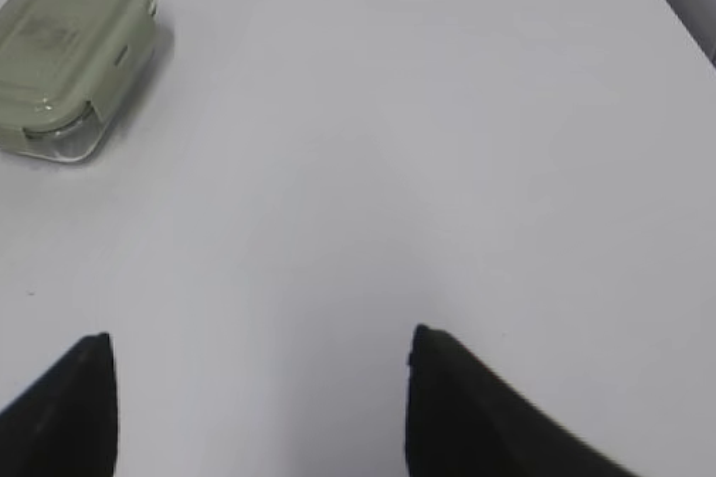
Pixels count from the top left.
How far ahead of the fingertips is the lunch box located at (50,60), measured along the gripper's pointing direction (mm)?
around 339 millimeters
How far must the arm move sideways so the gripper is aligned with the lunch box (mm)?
left by 122 millimeters
